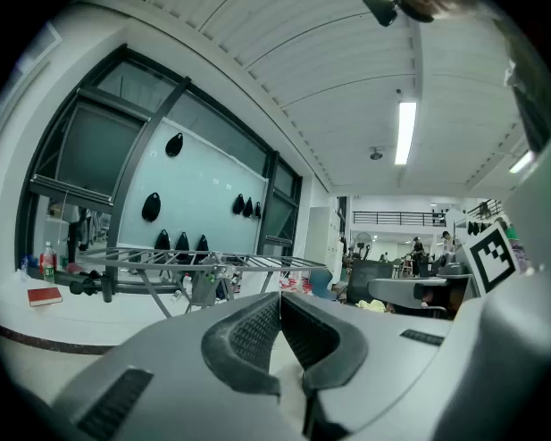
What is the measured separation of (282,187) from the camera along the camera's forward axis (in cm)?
267.6

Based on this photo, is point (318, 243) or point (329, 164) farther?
point (329, 164)

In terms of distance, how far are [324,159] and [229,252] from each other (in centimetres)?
255.6

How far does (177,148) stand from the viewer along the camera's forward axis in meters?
1.09

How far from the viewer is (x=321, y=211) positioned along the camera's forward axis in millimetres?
2493

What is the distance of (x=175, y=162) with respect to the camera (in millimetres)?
1118

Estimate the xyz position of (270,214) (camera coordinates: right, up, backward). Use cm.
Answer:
(-9.0, 9.8, -227.8)

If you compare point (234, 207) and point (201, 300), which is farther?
point (234, 207)

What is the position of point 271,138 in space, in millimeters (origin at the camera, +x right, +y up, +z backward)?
(-75, 1302, -1976)

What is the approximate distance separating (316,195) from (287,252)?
1425 mm

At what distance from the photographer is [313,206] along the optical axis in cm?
285.0

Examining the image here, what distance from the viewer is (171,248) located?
1.11 metres

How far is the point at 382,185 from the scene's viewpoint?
290.9 cm

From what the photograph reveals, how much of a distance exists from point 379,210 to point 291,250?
23.505 feet

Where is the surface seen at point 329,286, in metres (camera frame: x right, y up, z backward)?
(1.180, -1.427, -2.636)

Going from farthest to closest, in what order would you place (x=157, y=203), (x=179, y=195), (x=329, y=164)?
1. (x=329, y=164)
2. (x=179, y=195)
3. (x=157, y=203)

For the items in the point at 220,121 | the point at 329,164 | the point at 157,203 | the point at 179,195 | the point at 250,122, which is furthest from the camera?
the point at 329,164

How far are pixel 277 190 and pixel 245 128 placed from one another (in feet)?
3.60

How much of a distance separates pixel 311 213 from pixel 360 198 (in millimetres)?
6819

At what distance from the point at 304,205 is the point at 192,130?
7.470 ft

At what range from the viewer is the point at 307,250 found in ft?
8.11

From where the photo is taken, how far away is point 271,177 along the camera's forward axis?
2148 mm

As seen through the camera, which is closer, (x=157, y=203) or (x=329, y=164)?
(x=157, y=203)
